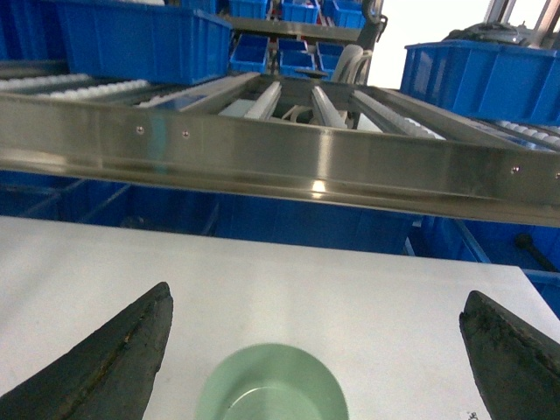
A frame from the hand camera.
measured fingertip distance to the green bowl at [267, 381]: 273 millimetres
